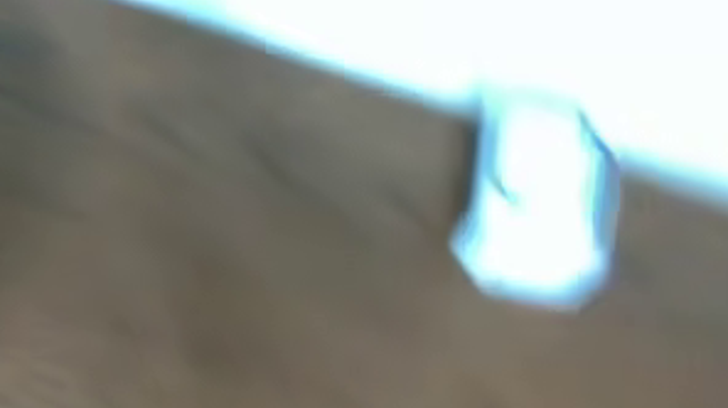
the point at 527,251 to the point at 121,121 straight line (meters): 0.311
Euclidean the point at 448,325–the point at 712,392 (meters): 0.215
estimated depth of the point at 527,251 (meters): 0.573
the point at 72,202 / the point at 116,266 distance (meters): 0.058
